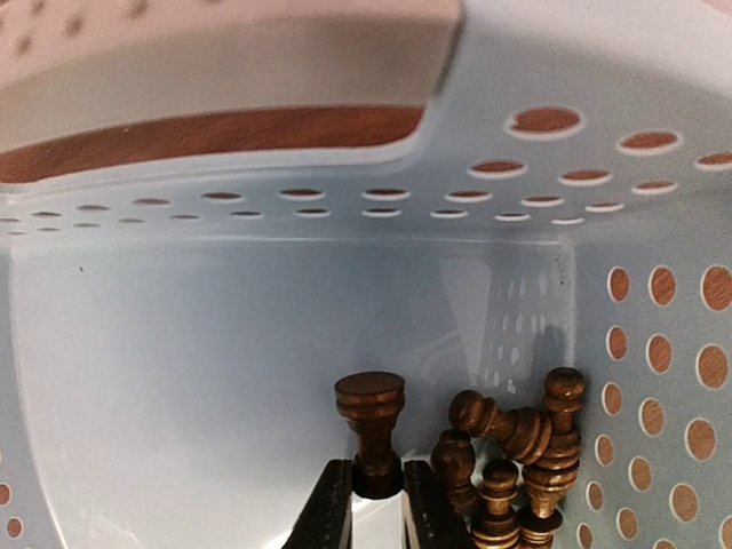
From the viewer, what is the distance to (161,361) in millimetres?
100

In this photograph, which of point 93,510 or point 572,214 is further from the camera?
point 93,510

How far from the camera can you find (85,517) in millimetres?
99

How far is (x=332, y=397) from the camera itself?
0.333ft

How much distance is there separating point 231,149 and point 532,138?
0.039m

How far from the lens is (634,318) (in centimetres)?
7.8

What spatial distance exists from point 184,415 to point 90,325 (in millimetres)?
42

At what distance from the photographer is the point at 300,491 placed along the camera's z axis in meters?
0.102

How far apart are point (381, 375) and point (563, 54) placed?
83 mm

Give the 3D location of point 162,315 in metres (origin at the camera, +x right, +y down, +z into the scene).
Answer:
(-0.060, 0.013, 0.100)

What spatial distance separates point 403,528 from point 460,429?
1.66 inches

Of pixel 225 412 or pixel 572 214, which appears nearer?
pixel 572 214

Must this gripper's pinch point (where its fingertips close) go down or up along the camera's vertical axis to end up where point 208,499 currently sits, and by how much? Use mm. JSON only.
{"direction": "down", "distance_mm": 18}

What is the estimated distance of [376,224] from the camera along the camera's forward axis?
0.290 ft

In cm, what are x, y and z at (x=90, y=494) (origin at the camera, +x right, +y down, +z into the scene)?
(-10.2, 8.1, 9.9)

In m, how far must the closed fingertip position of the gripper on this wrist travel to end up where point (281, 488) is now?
0.032

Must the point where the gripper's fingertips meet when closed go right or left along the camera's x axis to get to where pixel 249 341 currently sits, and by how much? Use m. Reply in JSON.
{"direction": "left", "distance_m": 0.035}

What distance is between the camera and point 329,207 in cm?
7.6

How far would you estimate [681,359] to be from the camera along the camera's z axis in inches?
2.40

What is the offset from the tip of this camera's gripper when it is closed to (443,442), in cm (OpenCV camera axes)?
(1.7, -0.9, 0.3)

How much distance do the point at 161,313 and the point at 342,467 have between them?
2.57 inches

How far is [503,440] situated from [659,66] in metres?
0.094

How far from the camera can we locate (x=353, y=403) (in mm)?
87

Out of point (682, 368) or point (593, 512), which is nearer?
point (682, 368)

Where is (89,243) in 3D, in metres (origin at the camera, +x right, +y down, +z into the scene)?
(-0.086, -0.009, 0.096)
